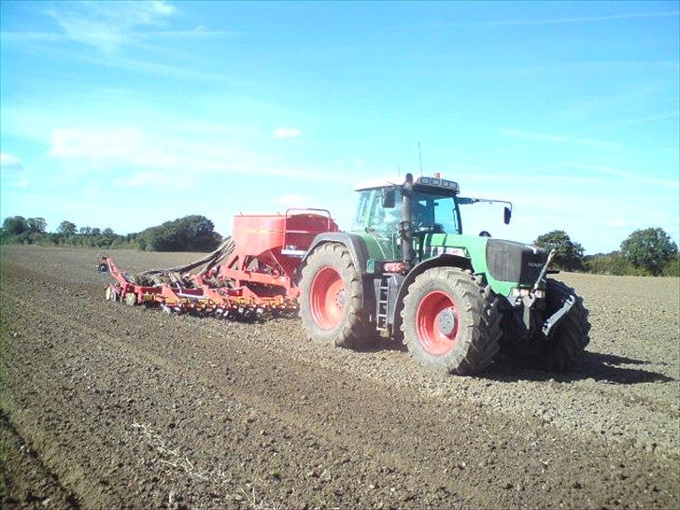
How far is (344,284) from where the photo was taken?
7.75 meters

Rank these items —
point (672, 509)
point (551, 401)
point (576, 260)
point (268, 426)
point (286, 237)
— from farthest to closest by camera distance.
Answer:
point (576, 260) > point (286, 237) > point (551, 401) > point (268, 426) > point (672, 509)

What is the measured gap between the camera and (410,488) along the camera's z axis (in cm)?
334

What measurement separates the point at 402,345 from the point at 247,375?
269 centimetres

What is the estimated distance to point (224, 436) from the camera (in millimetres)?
4066

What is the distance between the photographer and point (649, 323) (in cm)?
1141

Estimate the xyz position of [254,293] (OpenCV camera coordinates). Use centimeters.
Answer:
(-145, 66, 948)

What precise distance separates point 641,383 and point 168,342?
18.6ft

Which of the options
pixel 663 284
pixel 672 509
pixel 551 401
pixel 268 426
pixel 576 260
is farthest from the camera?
pixel 576 260

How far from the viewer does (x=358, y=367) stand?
637 centimetres

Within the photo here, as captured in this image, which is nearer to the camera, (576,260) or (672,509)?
(672,509)

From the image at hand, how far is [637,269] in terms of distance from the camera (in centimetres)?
3828

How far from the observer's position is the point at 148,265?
2412 centimetres

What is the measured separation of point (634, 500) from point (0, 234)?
5468cm

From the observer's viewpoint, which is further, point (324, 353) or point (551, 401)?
point (324, 353)

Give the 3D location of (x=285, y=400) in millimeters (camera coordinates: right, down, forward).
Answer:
(-485, 1289, 4969)

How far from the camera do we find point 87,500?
10.4 feet

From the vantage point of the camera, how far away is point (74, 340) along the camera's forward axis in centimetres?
719

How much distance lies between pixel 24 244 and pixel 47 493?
55.2 metres

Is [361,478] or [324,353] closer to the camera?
[361,478]

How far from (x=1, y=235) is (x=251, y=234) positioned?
47.4m

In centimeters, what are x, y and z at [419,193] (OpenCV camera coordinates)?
(108, -83, 755)

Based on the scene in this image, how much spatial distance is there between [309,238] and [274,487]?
6.79 m
